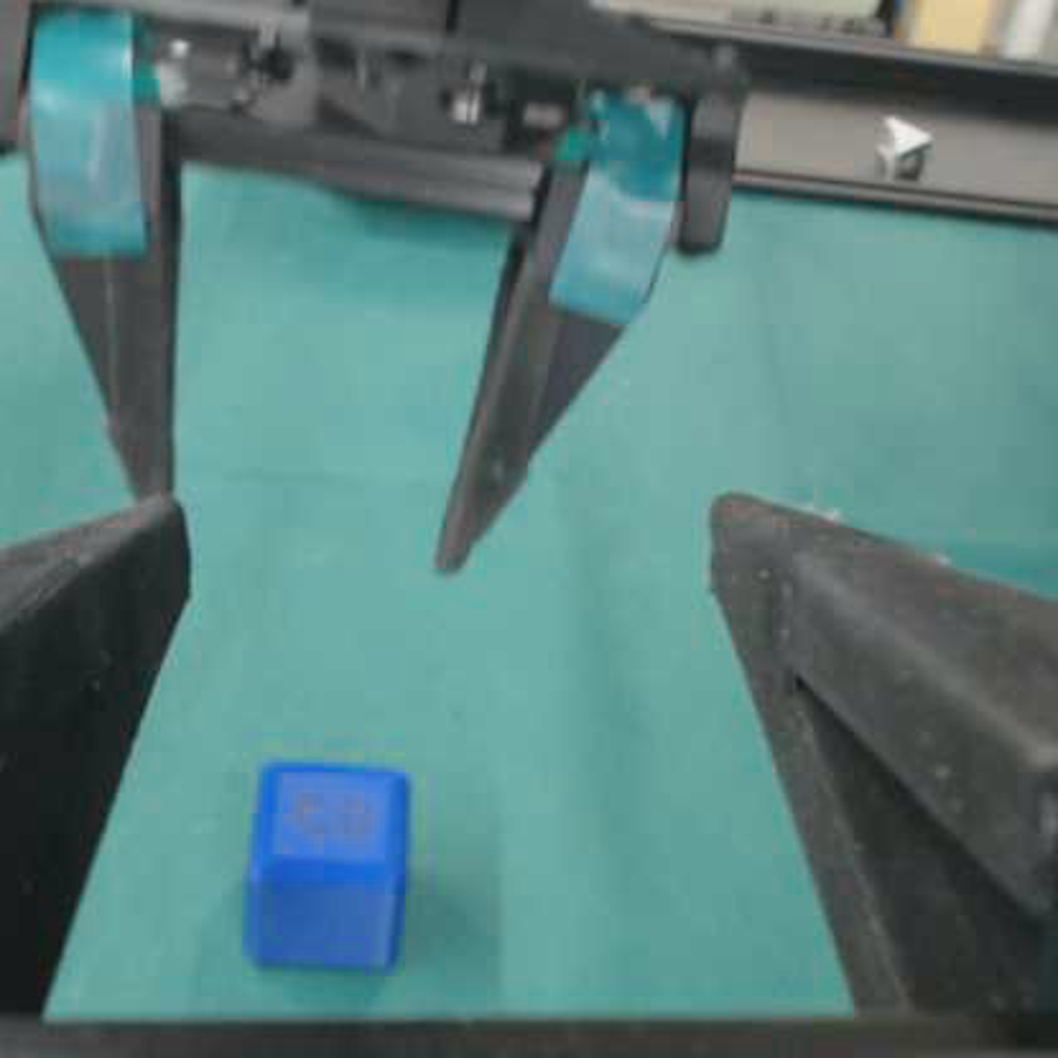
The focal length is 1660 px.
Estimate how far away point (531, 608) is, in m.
0.560
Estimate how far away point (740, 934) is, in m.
0.475
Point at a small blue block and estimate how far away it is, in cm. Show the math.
Location: (330, 822)
Endpoints: (323, 967), (332, 766)
Size in the image = √((332 - 323)² + (967 - 766)²) = 201 px
True size ≈ 5.4 cm
Distance from the camera = focal length · true size / size in the image = 1660 · 5.4 / 201 = 44.6 cm
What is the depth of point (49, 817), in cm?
13.0
